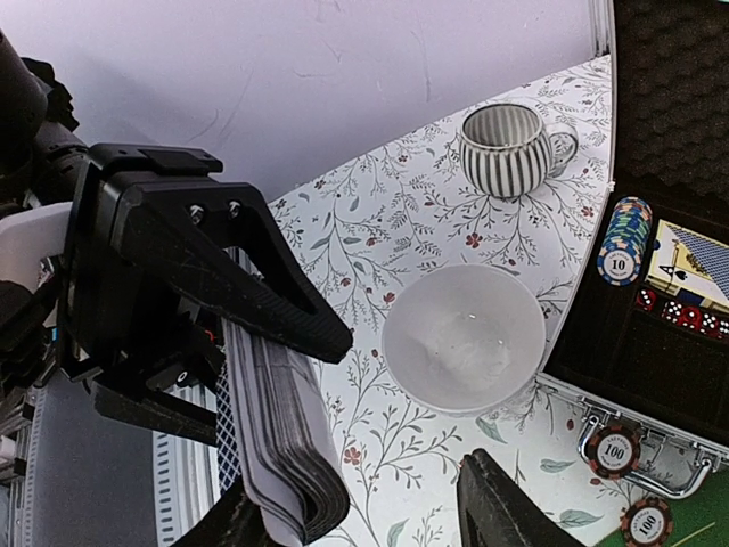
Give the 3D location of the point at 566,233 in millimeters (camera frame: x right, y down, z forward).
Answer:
(198, -38, 349)

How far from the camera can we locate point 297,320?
0.110 metres

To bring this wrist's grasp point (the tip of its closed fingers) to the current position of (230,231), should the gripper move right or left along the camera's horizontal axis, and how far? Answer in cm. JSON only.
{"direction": "left", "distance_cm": 5.0}

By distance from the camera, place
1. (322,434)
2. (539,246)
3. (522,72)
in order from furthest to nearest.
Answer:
(522,72) > (539,246) > (322,434)

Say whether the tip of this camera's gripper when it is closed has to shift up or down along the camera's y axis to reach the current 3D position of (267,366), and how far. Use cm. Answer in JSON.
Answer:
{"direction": "up", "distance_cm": 2.7}

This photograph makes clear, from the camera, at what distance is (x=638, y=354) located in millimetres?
248

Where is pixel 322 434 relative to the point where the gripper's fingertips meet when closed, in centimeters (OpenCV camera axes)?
(-1.1, -1.5, -0.9)

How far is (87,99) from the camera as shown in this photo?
42.0cm

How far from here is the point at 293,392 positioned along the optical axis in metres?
0.092

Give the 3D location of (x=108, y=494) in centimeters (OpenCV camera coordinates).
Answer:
(-32.1, 27.6, 35.5)

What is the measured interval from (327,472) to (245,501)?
0.020m

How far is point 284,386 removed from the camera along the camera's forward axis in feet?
0.305

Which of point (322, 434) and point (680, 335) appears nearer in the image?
point (322, 434)

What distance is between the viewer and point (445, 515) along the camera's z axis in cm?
24.7

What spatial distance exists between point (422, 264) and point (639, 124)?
250 mm

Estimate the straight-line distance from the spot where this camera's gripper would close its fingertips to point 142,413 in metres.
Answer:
0.089

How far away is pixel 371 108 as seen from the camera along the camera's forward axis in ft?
1.861

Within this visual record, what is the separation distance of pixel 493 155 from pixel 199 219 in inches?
12.01

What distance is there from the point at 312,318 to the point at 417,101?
548mm

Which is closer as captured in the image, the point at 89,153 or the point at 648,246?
the point at 89,153

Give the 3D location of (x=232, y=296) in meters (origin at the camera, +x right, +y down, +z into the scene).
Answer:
(-0.037, 0.007, 0.103)

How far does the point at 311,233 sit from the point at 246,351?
39.3 centimetres

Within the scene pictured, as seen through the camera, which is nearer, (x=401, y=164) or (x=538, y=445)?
(x=538, y=445)

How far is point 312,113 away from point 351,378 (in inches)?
15.66

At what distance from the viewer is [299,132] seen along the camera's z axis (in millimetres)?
565

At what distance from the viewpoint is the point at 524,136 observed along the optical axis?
385mm

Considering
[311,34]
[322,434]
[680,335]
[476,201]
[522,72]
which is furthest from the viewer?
[522,72]
